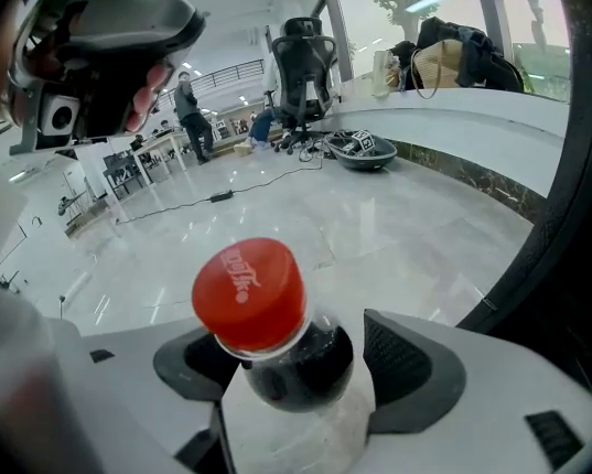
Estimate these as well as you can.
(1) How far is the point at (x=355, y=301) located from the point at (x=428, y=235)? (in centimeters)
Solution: The actual distance between the point at (x=355, y=301) and the point at (x=428, y=235) is close to 26.8 cm.
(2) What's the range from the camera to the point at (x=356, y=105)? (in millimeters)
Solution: The distance between the lens and the point at (x=356, y=105) is 1064 mm.
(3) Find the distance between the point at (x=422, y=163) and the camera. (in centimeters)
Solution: The z-distance from the camera to the point at (x=422, y=163) is 71.9 cm.
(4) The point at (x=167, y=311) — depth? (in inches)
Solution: Relative to the camera, the point at (x=167, y=311) sits at a depth of 12.6 in.
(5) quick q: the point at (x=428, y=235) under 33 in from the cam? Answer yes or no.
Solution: yes
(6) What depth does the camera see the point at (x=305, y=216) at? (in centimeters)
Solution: The distance from the camera to the point at (x=305, y=216) is 53.9 cm.
